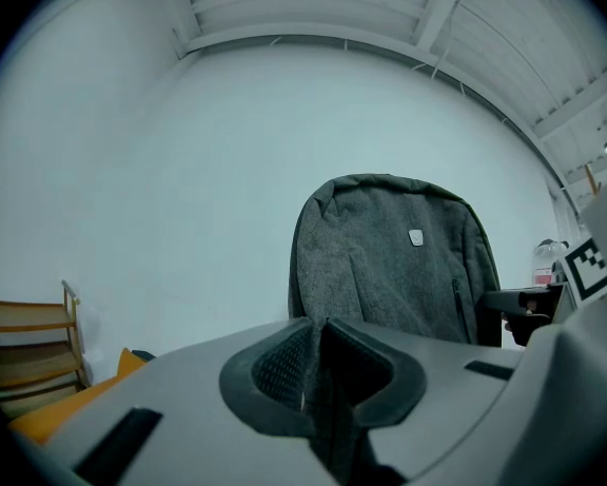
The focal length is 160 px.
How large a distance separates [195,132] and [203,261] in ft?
2.052

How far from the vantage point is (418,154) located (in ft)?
1.926

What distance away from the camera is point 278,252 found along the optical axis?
527 mm

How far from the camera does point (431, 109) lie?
631 millimetres

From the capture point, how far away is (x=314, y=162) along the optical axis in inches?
22.78

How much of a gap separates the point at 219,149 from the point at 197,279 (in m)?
0.533

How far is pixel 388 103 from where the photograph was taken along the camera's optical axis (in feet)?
2.078

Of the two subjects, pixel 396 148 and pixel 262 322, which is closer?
pixel 262 322

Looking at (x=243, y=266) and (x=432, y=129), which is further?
(x=432, y=129)

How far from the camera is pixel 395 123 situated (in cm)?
61.2

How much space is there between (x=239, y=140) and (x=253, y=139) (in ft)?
0.201

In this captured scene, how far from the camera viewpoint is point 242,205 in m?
0.549

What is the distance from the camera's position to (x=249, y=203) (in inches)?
21.64

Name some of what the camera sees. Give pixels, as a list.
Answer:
- backpack (392,263)
- marker cube (589,267)
- orange cushion (77,396)

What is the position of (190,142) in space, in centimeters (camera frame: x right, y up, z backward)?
(-53.8, 45.9, -58.7)

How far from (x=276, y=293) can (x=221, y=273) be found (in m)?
0.199

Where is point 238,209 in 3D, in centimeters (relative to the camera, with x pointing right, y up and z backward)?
(-23.3, 11.9, -54.6)

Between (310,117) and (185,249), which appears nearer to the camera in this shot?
(185,249)
